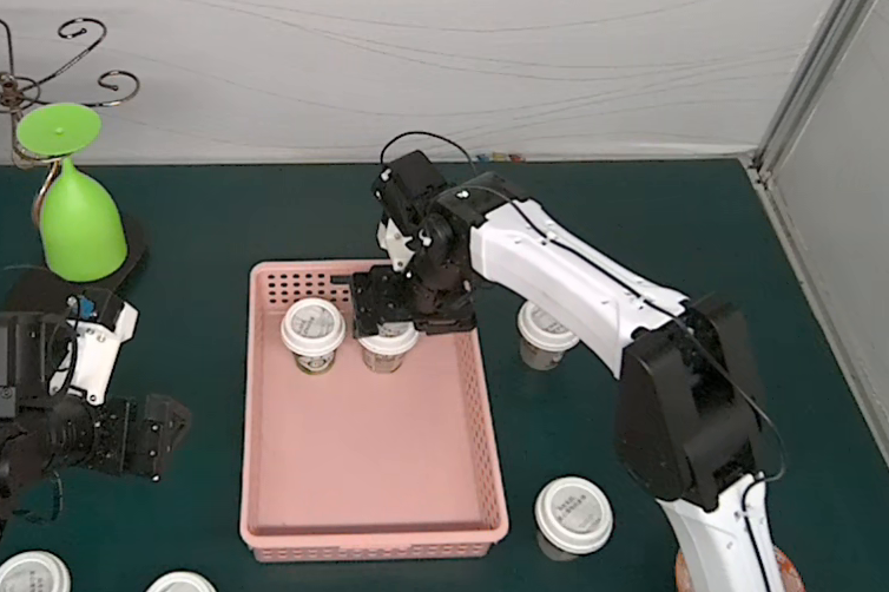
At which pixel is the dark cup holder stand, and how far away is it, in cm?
(8, 92), 85.1 cm
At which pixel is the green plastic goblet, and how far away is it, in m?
(81, 232), 0.854 m
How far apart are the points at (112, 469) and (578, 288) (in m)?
0.40
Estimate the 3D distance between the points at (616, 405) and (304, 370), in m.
0.47
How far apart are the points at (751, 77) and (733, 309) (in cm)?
70.3
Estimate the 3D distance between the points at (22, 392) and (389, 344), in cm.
44.0
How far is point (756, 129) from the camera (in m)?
1.25
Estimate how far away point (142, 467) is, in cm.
71.2
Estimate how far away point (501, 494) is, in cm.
83.8
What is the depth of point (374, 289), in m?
0.89
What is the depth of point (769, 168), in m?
1.27
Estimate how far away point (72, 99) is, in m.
0.84
